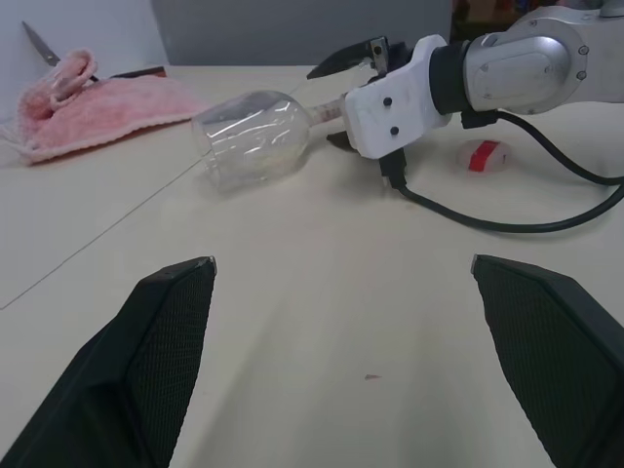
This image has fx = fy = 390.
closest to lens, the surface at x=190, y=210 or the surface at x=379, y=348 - the surface at x=379, y=348
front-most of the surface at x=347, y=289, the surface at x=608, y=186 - the surface at x=347, y=289
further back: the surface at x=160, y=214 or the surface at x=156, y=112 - the surface at x=156, y=112
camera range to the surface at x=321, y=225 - 27.3 cm
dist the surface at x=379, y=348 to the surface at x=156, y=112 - 41.4 cm
